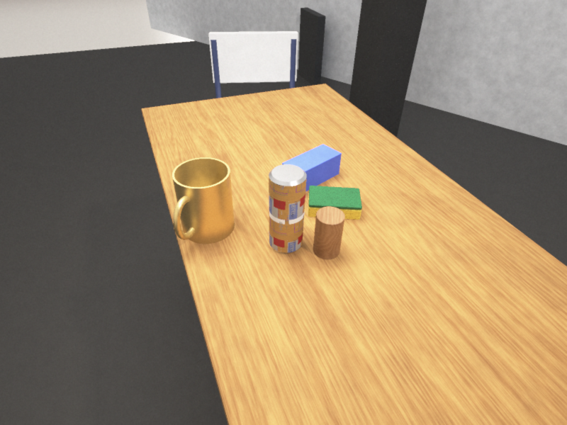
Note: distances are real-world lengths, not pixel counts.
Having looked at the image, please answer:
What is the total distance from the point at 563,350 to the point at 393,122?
1.790 m

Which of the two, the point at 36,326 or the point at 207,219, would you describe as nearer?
the point at 207,219

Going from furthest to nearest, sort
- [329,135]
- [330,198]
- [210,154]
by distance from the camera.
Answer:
[329,135], [210,154], [330,198]

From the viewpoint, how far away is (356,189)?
0.691m

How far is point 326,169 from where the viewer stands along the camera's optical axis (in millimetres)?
742

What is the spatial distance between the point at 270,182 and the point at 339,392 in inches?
10.81

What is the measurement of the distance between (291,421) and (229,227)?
308mm

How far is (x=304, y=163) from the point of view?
717 millimetres

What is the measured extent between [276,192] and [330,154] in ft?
0.837

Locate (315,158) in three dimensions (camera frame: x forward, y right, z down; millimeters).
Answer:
(734, 60, -103)

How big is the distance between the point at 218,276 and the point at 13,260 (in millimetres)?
1711

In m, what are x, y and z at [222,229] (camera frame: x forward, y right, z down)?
(0.610, -0.097, 0.027)

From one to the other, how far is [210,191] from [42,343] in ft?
4.363

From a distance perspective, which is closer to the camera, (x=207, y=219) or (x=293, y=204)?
(x=293, y=204)

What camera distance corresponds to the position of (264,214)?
2.217ft

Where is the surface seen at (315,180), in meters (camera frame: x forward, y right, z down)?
(0.734, 0.061, -0.061)

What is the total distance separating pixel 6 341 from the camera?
1471 millimetres

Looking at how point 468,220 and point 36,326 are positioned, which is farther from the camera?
point 36,326

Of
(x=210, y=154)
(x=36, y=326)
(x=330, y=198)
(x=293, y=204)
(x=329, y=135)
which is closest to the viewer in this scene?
(x=293, y=204)

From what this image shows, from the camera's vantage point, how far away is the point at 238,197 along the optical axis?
28.10 inches

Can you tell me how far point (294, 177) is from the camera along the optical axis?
52.6 cm

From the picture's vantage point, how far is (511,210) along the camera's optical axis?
2.163m

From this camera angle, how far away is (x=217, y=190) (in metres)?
0.563
